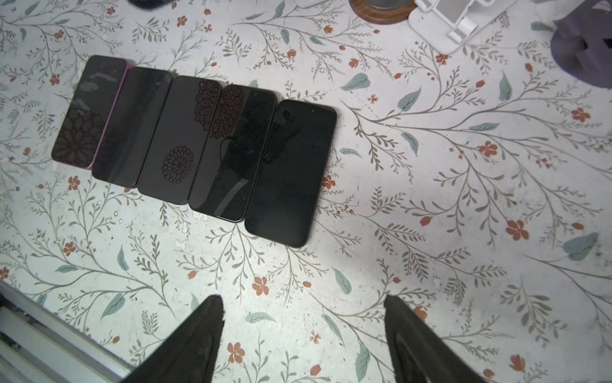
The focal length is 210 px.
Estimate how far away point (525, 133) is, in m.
0.213
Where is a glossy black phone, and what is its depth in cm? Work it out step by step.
Pixel: (222, 189)
Endpoints: (214, 216), (251, 87)
Size in pixels = √((251 − 214)² + (216 − 87)²) = 134 px
Real size ≈ 14.6 cm
Depth = focal length × real size ÷ size in pixels = 210 × 14.6 ÷ 134 = 22.9 cm
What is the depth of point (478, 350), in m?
0.186
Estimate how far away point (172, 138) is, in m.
0.259
